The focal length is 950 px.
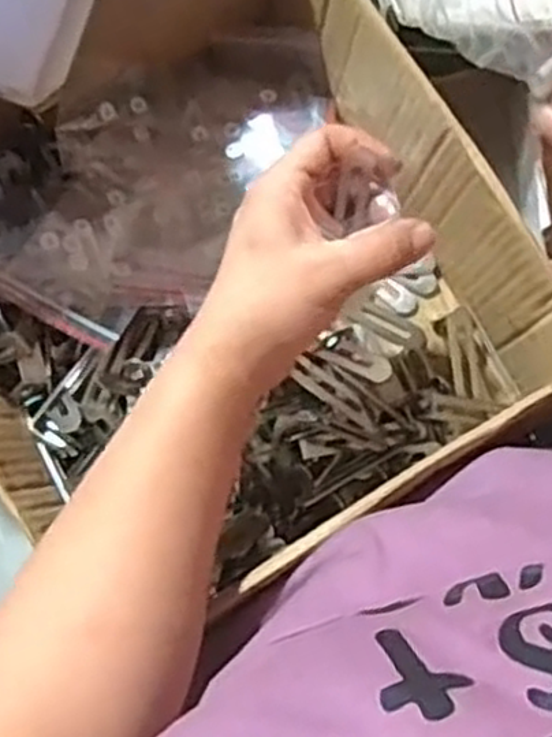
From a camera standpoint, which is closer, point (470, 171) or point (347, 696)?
point (347, 696)

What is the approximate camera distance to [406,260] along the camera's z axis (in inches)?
16.47

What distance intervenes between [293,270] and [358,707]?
0.191 m

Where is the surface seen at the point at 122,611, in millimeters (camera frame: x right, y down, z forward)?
(-61, 96, 379)

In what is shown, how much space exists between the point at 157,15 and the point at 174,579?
0.300 metres

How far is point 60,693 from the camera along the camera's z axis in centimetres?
36.2

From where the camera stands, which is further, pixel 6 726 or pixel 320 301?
pixel 320 301

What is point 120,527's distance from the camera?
38.7 centimetres

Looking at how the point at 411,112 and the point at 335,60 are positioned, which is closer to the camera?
the point at 411,112

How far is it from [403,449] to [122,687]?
226 millimetres

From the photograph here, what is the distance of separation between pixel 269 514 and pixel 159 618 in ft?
0.480

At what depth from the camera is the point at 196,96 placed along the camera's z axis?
572 millimetres

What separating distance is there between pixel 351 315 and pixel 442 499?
17.2cm

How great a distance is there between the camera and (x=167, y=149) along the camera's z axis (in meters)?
0.556

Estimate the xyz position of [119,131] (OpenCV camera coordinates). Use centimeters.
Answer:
(-9.3, -14.0, 55.3)

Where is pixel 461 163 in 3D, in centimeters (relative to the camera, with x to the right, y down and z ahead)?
(9.3, -10.3, 47.3)

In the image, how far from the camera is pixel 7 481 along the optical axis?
451 mm

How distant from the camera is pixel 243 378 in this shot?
1.350 ft

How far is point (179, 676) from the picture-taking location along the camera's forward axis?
0.402m

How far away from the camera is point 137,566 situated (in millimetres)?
385

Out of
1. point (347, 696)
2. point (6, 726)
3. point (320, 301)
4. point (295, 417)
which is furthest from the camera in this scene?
point (295, 417)

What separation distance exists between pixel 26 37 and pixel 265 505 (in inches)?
10.69

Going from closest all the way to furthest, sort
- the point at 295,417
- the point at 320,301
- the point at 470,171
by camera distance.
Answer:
the point at 320,301 < the point at 470,171 < the point at 295,417
